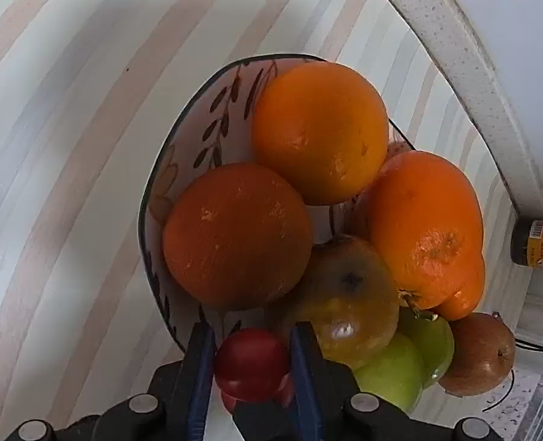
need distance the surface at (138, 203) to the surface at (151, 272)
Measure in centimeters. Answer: About 3.8 centimeters apart.
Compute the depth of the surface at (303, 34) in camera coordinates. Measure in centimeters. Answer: The depth is 19.4 centimeters.
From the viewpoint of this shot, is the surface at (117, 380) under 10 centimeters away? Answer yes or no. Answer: no
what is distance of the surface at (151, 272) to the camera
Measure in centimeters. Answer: Around 12.9 centimeters.
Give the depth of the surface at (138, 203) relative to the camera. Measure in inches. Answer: 6.0 inches or so.
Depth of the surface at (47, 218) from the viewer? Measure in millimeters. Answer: The camera is 130 millimeters from the surface at (47, 218).
